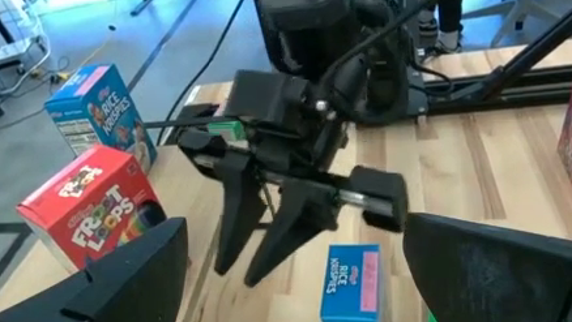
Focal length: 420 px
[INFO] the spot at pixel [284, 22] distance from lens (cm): 29
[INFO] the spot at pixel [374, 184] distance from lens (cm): 30
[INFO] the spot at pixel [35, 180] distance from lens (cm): 276
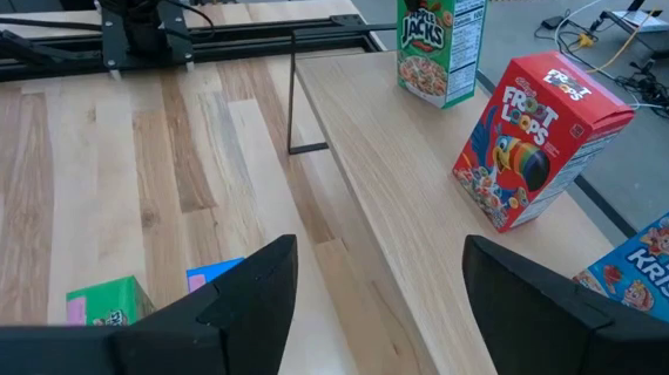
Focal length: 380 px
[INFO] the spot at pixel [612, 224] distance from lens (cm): 165
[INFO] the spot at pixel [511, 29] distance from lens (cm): 261
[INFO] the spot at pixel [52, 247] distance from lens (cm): 40
